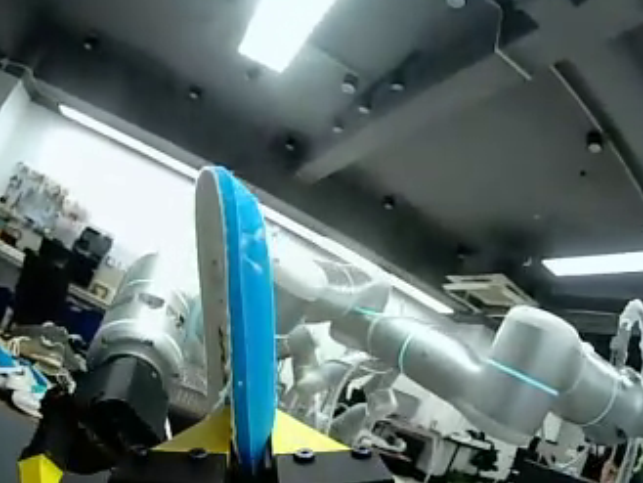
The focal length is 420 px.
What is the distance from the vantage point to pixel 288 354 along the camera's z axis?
59.78 inches

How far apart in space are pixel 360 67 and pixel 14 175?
4147 mm

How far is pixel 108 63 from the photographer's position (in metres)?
4.202

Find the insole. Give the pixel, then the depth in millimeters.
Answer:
(245, 311), 87 millimeters

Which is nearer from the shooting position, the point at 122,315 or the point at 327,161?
the point at 122,315

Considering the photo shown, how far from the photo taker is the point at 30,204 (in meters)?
4.026

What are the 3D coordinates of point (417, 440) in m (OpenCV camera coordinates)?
(1.508, 2.892, 5.498)

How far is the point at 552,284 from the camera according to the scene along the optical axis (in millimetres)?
4820

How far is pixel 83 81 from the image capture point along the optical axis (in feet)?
13.305

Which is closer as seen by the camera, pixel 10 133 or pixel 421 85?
pixel 421 85

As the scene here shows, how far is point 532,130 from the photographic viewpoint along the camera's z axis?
3113 mm

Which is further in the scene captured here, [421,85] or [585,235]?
[585,235]

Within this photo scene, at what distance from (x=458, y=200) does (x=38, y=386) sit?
14.748 ft

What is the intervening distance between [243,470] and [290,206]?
490.9 centimetres

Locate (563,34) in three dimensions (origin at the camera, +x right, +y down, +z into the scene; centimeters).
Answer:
(134.0, -109.6, 172.9)

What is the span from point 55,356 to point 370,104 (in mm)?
3054

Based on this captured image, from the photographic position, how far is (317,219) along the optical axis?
5.063 m

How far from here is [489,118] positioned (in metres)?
3.244
